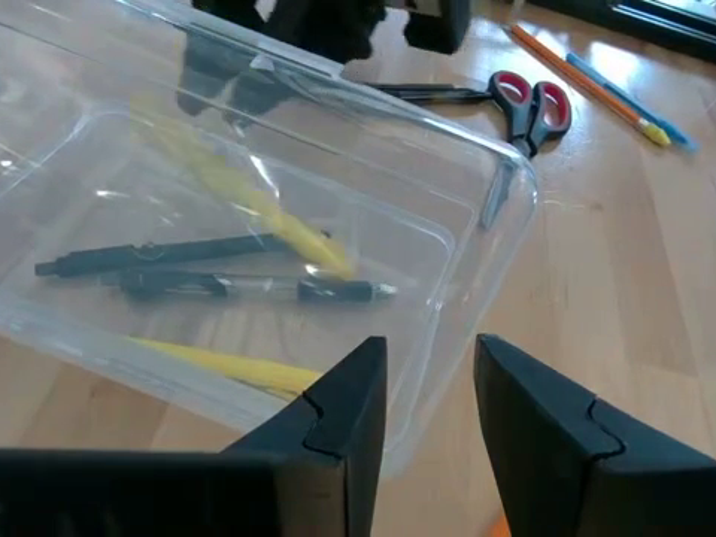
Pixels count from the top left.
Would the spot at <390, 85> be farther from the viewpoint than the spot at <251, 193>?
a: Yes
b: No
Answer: a: Yes
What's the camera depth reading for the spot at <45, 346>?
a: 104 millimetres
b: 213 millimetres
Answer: b: 213 millimetres
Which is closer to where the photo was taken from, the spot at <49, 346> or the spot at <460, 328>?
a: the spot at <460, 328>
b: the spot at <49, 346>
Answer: b: the spot at <49, 346>
